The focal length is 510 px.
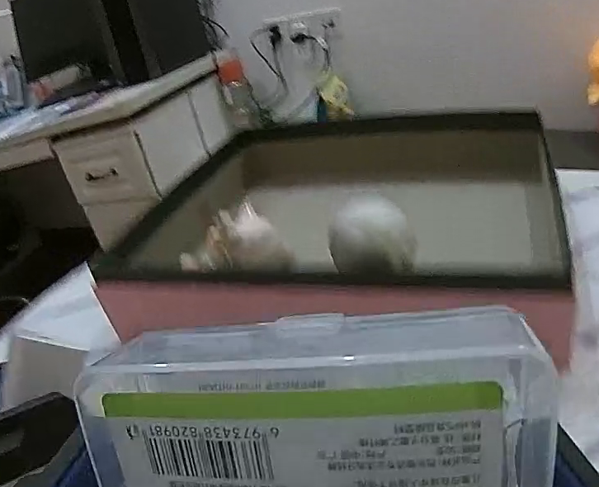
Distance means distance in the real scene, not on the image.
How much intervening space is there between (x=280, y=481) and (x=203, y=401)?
18 mm

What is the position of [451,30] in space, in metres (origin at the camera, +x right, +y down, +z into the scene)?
(0.403, -0.582, 1.248)

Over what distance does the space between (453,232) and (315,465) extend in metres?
0.288

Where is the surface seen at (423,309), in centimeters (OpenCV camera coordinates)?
(5.6, 2.9, 22.5)

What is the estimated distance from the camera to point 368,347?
80 millimetres

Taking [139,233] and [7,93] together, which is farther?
[7,93]

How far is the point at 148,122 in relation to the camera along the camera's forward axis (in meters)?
1.192

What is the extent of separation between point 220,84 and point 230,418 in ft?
4.849

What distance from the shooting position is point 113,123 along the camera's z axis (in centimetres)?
117.3

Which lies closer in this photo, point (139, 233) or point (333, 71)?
point (139, 233)

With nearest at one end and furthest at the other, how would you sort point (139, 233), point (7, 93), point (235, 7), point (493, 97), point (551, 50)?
point (139, 233)
point (551, 50)
point (493, 97)
point (235, 7)
point (7, 93)

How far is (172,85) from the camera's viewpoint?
1.264 meters

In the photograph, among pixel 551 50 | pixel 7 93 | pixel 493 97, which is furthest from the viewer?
pixel 7 93

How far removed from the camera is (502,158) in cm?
39.7

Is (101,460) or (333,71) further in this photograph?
(333,71)

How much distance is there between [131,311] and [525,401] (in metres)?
0.273

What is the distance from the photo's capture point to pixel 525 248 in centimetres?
30.5

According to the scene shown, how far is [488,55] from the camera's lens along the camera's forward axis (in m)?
1.245

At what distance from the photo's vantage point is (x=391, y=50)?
1344 mm

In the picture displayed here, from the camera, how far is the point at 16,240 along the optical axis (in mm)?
1790

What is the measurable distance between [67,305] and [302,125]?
25.6 cm

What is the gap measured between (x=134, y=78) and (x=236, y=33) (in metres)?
0.364

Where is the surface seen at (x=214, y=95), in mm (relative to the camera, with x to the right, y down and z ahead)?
(-247, -433, 1431)
